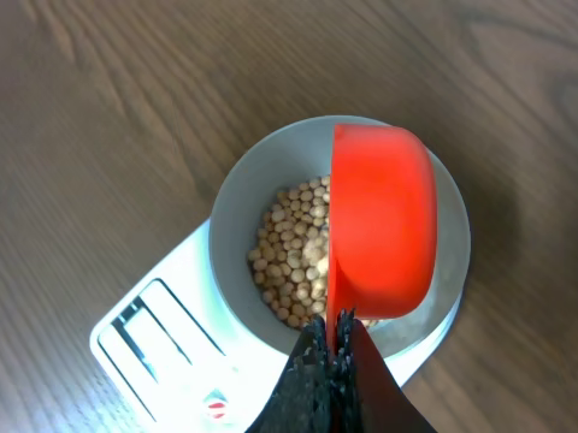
- Who is nearer to the camera, the spot at pixel (118,259) or the spot at pixel (245,183)?
(A) the spot at pixel (118,259)
(B) the spot at pixel (245,183)
- B
- Who is nearer to the camera, the spot at pixel (204,79) or the spot at pixel (223,385)?
(A) the spot at pixel (223,385)
(B) the spot at pixel (204,79)
- A
- Quick check: how far is the spot at pixel (131,379) from the spot at pixel (118,259)?
(A) 39 millimeters
(B) 83 millimeters
(C) 56 millimeters
- B
- Would you say the spot at pixel (131,379) or the spot at pixel (99,175) is farther from the camera?
(A) the spot at pixel (99,175)
(B) the spot at pixel (131,379)
- A
- At what distance from the camera does the spot at pixel (534,98) appear?
(A) 429 millimeters
(B) 272 millimeters
- B
- Distance, the spot at pixel (223,385) to the spot at pixel (534,98)?
(A) 202 millimeters
(B) 99 millimeters
(C) 142 millimeters
(D) 289 millimeters
- D
- Tell me the distance between the spot at pixel (204,79) and the spot at pixel (245,183).
(A) 151 millimeters
(B) 91 millimeters
- A
